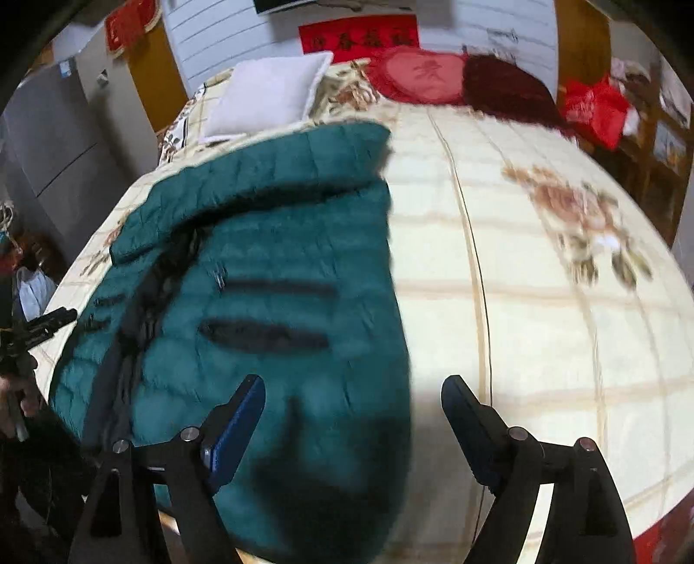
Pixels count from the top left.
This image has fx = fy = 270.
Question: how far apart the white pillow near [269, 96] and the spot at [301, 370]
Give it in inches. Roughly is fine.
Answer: 35 in.

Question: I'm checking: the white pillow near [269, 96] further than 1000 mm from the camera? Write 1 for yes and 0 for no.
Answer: 0

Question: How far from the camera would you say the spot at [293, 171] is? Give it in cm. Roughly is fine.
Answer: 27 cm.

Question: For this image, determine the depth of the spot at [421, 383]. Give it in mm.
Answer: 167 mm.

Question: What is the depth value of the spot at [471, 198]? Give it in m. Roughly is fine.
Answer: 0.28 m.

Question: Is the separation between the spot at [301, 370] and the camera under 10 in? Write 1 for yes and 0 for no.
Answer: 1

